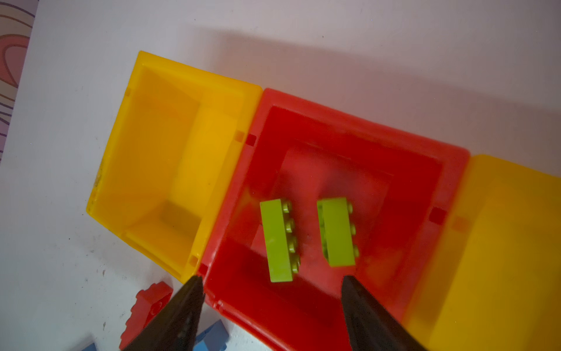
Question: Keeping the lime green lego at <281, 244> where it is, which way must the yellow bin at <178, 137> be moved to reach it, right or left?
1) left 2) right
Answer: 2

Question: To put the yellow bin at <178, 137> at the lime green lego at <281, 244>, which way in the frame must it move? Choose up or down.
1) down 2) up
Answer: 1

